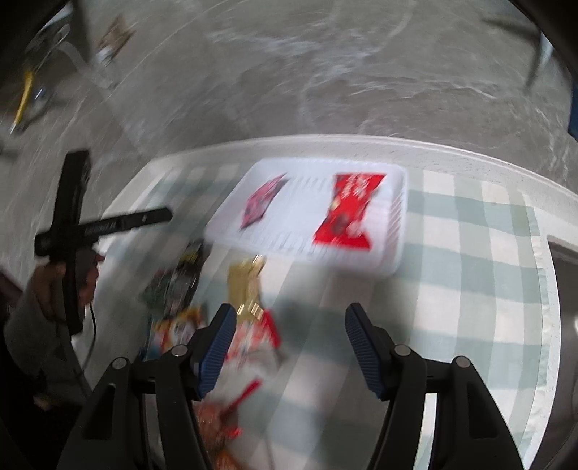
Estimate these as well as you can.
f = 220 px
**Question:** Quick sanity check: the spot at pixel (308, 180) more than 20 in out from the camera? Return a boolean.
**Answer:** false

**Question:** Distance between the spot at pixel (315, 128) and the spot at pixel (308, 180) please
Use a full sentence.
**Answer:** The spot at pixel (308, 180) lies at a distance from the spot at pixel (315, 128) of about 3.6 in.

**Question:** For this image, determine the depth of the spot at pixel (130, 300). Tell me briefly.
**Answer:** The spot at pixel (130, 300) sits 12.8 in from the camera.

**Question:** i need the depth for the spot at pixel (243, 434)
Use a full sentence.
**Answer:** The spot at pixel (243, 434) has a depth from the camera of 6.4 in.

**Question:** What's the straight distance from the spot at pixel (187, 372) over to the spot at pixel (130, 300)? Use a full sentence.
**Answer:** The actual distance between the spot at pixel (187, 372) and the spot at pixel (130, 300) is close to 14.7 in.

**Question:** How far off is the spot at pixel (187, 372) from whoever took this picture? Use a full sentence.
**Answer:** The spot at pixel (187, 372) lies at roughly 2.5 in from the camera.

